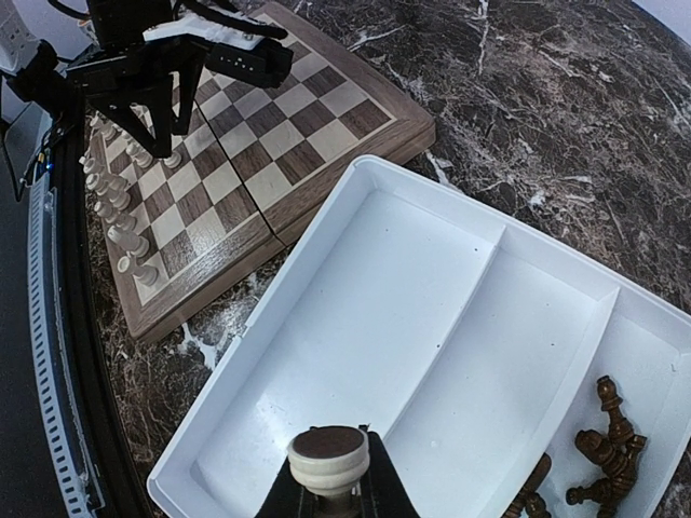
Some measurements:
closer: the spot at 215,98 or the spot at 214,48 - The spot at 214,48
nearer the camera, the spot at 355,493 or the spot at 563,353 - The spot at 355,493
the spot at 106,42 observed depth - 183 mm
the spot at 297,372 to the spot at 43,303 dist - 329 mm
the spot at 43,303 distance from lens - 335 mm
